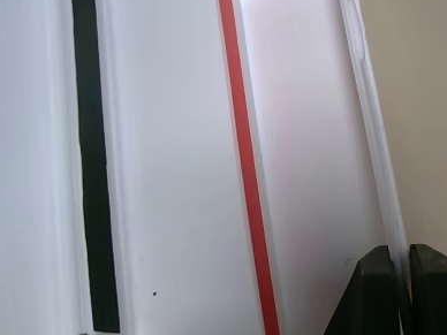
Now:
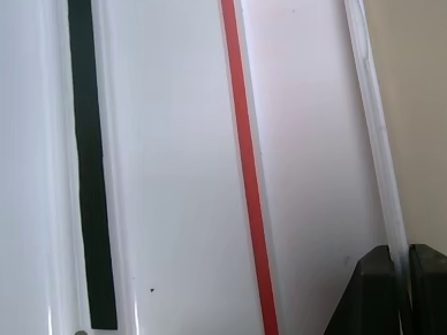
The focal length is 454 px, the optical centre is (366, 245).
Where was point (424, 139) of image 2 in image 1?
out of view
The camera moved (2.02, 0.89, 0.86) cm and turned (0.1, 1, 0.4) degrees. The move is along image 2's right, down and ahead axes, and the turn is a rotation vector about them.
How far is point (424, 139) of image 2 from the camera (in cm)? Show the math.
In image 1: out of view, so can't triangulate
Depth ≈ 13.1 cm
